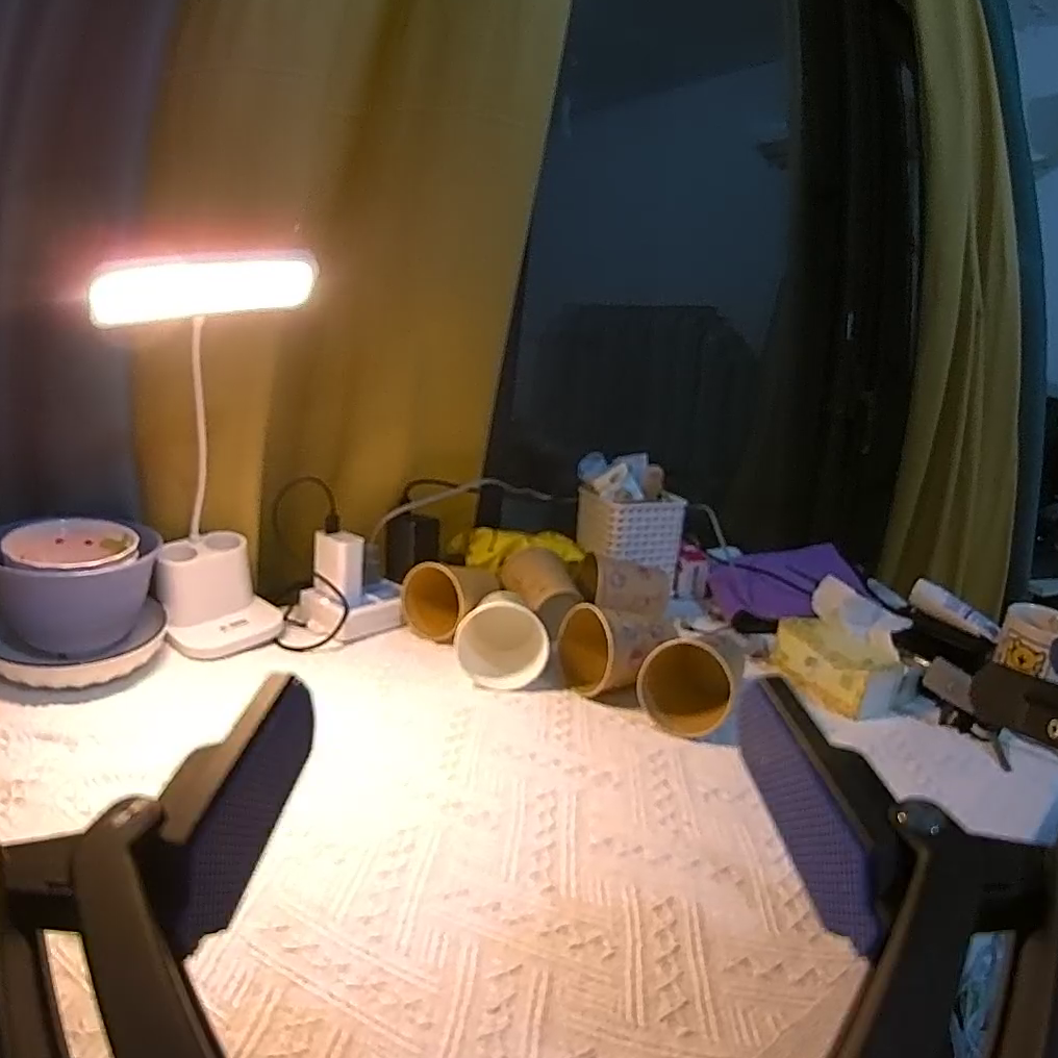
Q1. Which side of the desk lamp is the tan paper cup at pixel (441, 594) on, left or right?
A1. right

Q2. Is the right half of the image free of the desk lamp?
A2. yes

